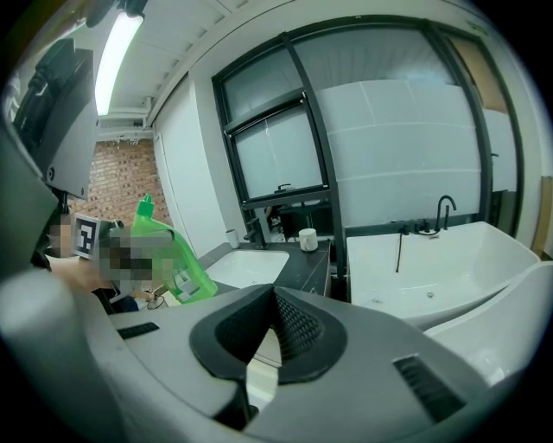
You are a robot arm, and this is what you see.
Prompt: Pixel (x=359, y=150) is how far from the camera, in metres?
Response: 0.844 metres

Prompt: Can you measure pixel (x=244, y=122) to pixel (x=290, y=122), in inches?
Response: 17.4 inches

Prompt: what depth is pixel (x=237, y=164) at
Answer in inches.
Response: 50.9 inches

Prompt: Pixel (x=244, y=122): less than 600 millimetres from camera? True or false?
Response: false

